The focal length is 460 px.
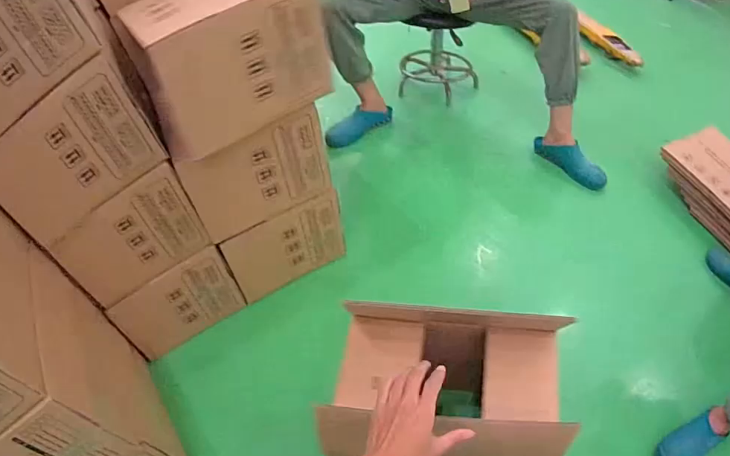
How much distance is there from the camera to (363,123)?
1.691 meters

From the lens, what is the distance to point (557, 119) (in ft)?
4.922

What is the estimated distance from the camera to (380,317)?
78.2 centimetres

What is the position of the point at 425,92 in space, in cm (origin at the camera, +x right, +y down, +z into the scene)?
(25.2, -58.4, 190.0)

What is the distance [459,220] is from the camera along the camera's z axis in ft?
4.742

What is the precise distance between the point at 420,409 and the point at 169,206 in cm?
66.5

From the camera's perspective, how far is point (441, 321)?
76.4 cm

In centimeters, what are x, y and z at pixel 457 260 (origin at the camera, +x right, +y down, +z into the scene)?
(26.8, 9.3, 131.4)

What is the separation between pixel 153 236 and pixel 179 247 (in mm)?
74

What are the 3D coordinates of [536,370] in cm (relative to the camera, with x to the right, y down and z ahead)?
(28.4, 22.9, 68.9)

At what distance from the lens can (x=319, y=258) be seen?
125.4 centimetres

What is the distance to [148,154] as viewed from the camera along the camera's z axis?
78.4 cm

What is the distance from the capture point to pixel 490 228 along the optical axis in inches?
55.64

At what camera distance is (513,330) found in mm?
740
